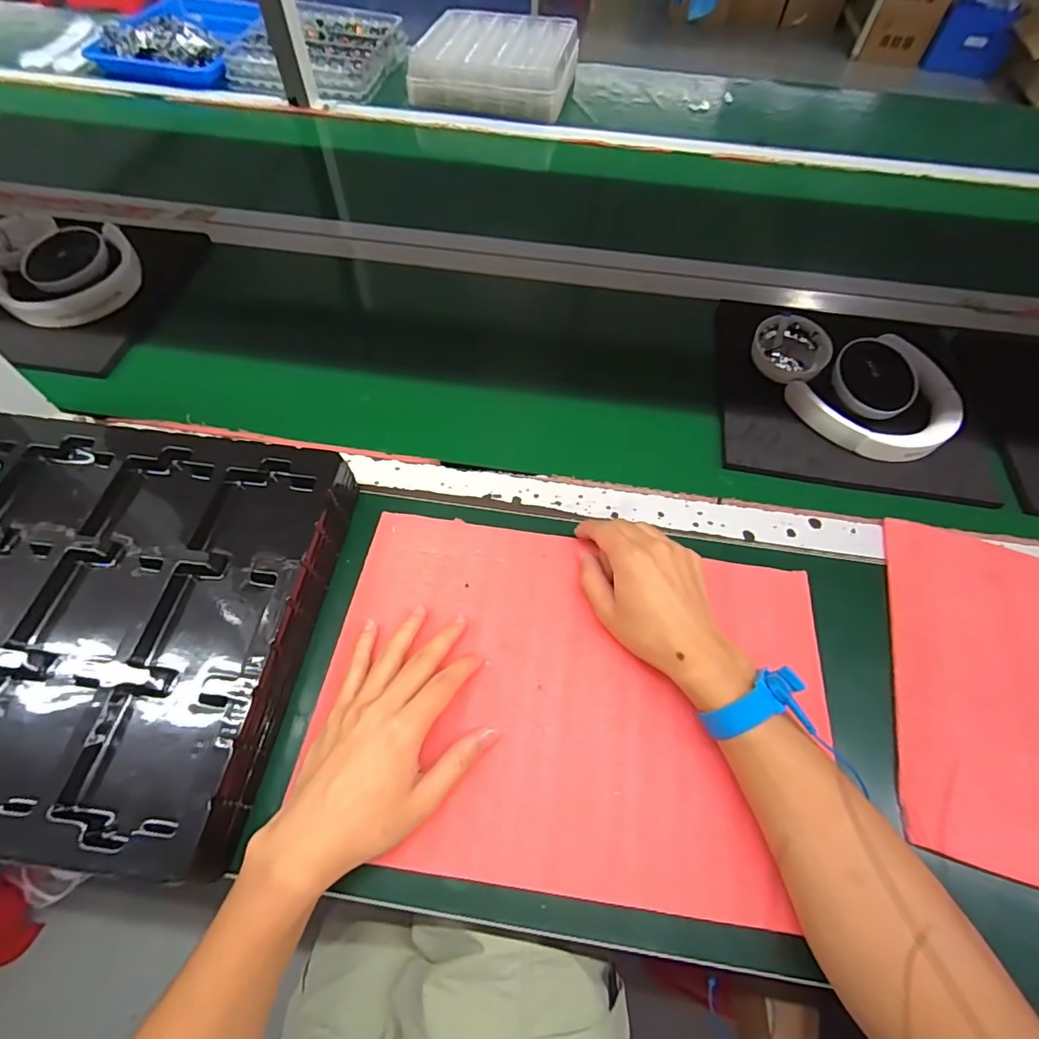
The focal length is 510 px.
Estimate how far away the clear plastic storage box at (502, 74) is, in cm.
91.9
